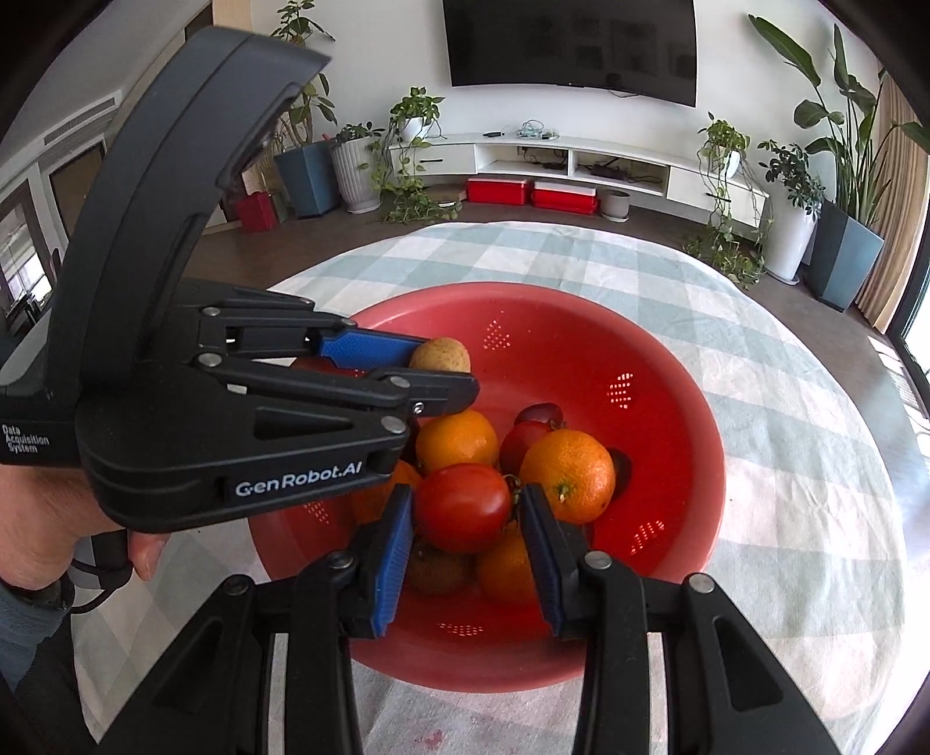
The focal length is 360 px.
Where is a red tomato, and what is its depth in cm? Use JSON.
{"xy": [463, 502], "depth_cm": 10.6}
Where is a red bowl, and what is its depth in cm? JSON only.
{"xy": [537, 344], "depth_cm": 20.0}
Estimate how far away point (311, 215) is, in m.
2.060
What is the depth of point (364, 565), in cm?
7.4
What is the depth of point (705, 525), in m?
0.095
